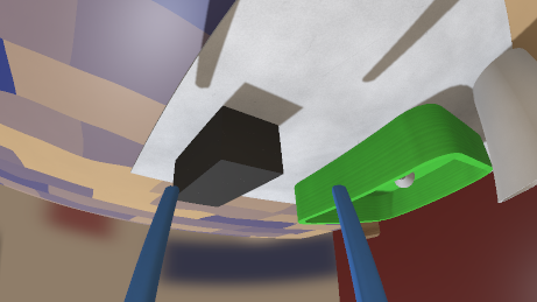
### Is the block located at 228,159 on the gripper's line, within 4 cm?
Yes

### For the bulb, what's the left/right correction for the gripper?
Right 15.1 cm

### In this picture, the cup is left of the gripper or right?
Right

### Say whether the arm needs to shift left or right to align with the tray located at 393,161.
Right

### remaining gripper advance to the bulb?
6.3 cm

